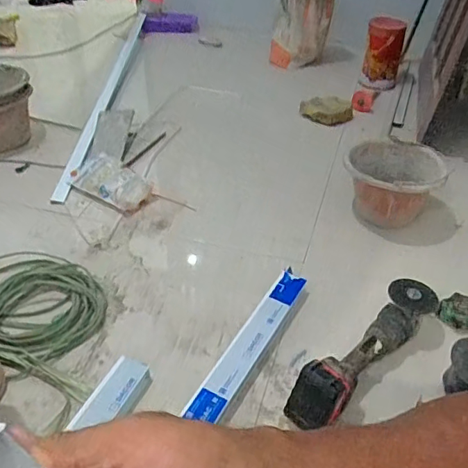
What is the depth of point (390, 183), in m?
1.234
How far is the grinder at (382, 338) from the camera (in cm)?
92.3
